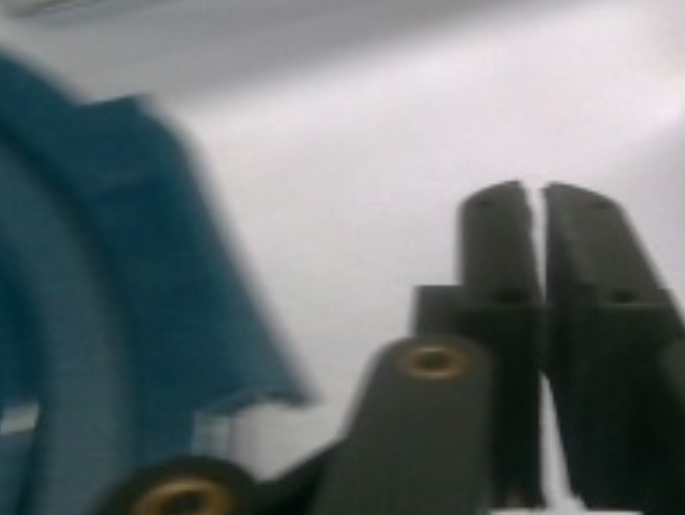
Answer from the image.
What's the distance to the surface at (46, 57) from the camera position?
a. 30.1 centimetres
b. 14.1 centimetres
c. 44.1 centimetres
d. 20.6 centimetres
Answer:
d
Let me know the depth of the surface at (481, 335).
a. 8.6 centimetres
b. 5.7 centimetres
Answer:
a
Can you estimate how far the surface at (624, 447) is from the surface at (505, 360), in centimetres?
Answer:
1.7 centimetres
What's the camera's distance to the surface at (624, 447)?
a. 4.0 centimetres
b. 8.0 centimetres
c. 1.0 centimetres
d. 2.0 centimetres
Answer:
b
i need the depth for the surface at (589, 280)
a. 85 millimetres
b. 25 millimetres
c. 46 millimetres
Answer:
a
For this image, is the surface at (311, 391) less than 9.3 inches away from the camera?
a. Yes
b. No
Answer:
a
